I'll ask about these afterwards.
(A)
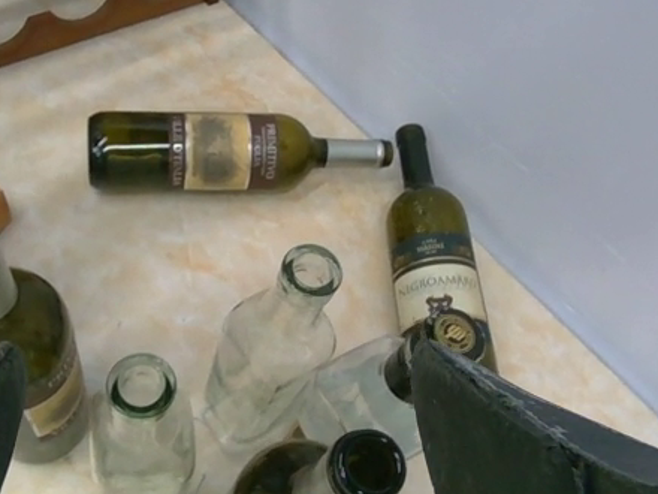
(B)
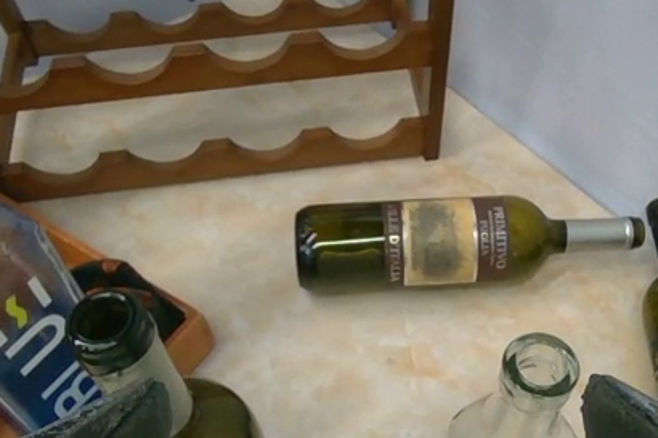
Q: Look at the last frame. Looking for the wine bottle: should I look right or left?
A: Right
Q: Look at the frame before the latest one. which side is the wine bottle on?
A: Left
